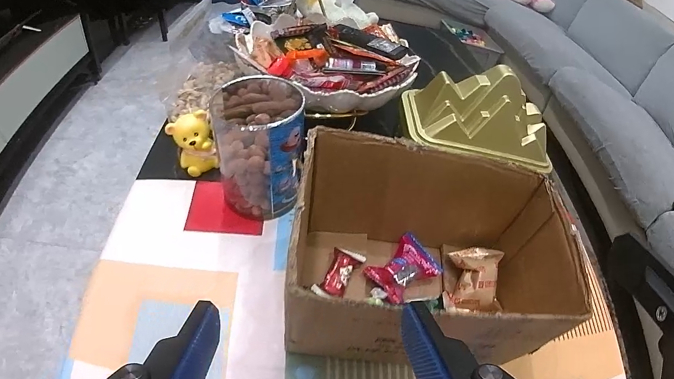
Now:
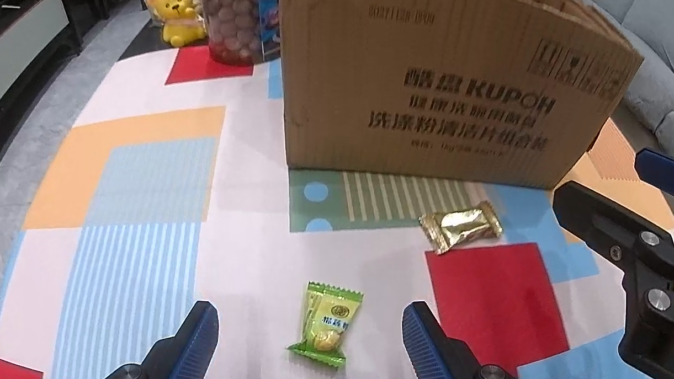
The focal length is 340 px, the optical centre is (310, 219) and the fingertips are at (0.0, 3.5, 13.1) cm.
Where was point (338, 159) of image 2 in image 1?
[323, 354]
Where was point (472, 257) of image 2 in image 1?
out of view
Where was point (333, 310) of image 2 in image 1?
out of view
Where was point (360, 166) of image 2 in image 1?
[340, 355]
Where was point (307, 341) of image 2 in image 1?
out of view
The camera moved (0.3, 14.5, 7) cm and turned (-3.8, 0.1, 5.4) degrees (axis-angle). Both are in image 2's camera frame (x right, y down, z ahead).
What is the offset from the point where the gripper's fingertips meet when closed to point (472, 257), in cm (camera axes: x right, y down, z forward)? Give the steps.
In image 1: out of view, so can't triangulate
Depth: about 20.8 cm
Right of the camera: about 10.8 cm
Down from the camera: about 2.6 cm
From the fingertips = (right, down, depth) - fingertips = (10.8, 2.6, 20.8) - (0.0, 3.5, 13.1) = (10.8, -0.9, 7.7) cm
Between the fingers? no
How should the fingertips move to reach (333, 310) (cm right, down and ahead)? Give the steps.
In image 1: out of view, so can't triangulate
Depth: about 17.8 cm
Right of the camera = (x - centre x) * depth / focal length = (333 - 310) * 17.8 / 340 = 1.2 cm
Down from the camera = (y - centre y) * depth / focal length = (310 - 219) * 17.8 / 340 = 4.8 cm
From the fingertips = (right, down, depth) - fingertips = (1.2, 4.8, 17.8) - (0.0, 3.5, 13.1) = (1.2, 1.3, 4.7) cm
Between the fingers? no
